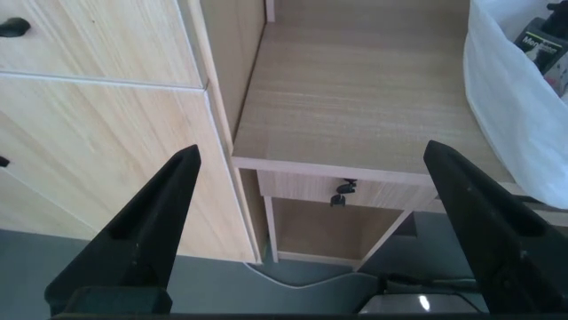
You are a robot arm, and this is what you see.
The estimated depth of the desk at (356, 98) from the camera is 467 mm.
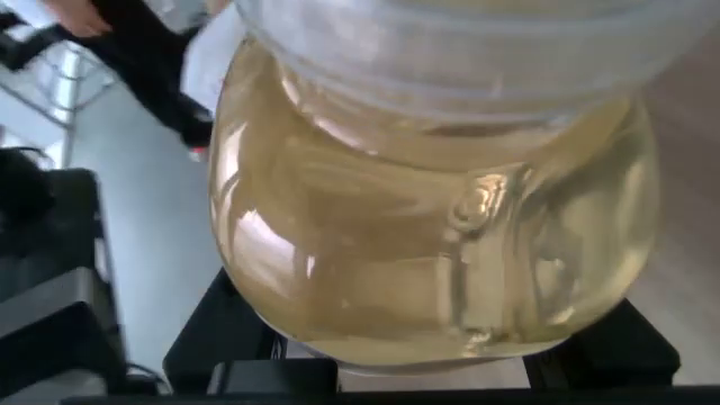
The estimated depth of the point at (696, 336) from the camera is 236 mm.
